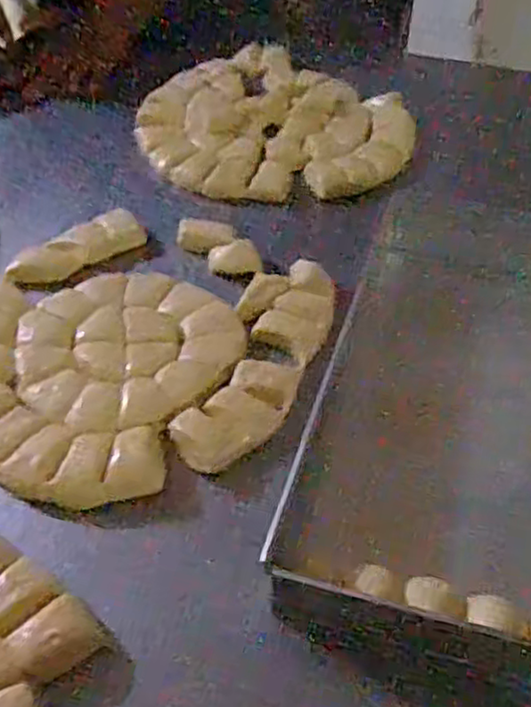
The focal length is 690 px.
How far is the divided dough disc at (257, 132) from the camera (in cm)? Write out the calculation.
Opposite edges: (133, 123), (416, 123)
True span ≈ 34.1 cm
Span in the image = 416 - 133 = 283 px
Depth = focal length × true span / span in the image = 690 × 34.1 / 283 = 83.1 cm
